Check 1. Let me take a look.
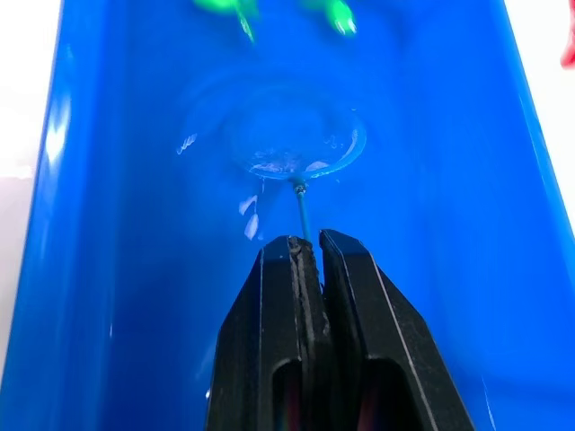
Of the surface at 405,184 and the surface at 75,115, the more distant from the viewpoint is the surface at 405,184.
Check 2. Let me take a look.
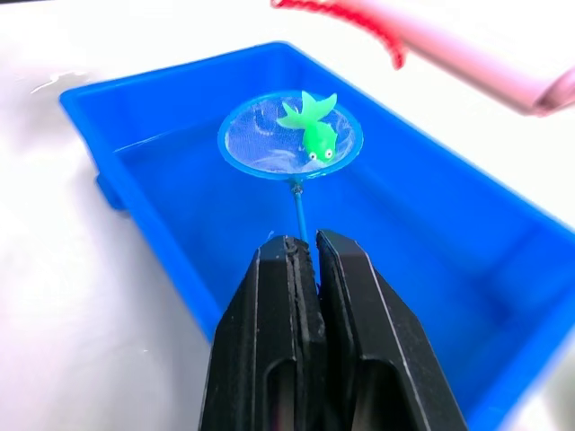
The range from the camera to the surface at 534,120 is 42 centimeters.
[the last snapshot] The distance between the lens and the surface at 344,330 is 6 centimeters.
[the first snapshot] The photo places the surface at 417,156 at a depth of 19 centimeters.
